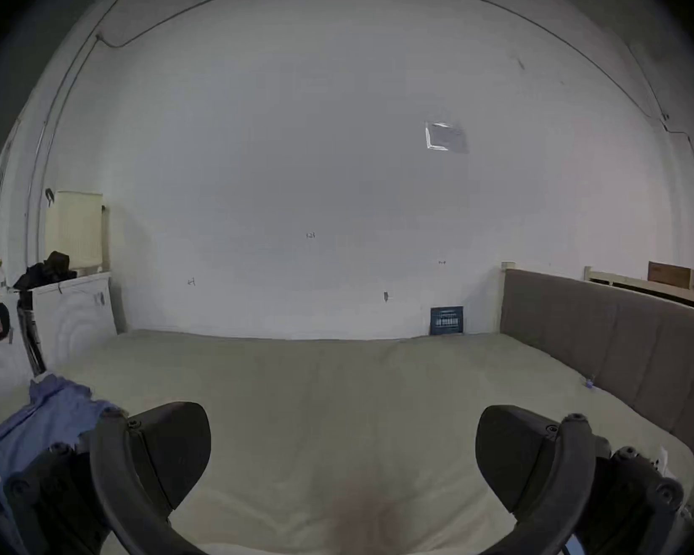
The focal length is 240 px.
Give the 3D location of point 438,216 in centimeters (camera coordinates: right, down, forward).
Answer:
(42.6, -28.8, 105.2)

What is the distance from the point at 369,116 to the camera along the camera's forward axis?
99.7 centimetres

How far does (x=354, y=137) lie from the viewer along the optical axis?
1.008 metres

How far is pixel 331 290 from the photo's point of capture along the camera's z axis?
3.526 ft

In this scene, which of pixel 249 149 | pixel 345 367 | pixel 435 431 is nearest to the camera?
pixel 435 431

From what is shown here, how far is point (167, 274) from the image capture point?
105.1cm

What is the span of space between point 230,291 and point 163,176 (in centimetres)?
78.0

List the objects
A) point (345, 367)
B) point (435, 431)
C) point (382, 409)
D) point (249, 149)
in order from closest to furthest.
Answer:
point (435, 431), point (382, 409), point (345, 367), point (249, 149)

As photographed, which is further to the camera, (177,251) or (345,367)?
(177,251)

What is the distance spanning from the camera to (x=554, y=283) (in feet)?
2.131

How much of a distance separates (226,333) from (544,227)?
6.042 ft

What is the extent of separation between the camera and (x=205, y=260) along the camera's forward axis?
1.049m

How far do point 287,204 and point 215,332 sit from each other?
0.729m

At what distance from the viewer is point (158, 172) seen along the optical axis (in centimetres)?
99.0

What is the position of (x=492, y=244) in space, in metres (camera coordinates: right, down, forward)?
(0.740, -0.177, 1.067)

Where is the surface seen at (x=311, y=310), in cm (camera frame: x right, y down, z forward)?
(-16.3, 15.3, 108.2)

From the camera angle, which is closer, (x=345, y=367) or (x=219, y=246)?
(x=345, y=367)

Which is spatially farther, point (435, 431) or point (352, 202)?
point (352, 202)

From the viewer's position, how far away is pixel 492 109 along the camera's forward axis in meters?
0.990

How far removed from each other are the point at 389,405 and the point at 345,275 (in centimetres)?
63.9

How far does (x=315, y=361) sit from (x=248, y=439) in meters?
0.415

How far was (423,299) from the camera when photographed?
3.572 feet

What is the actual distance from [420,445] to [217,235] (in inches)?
45.28
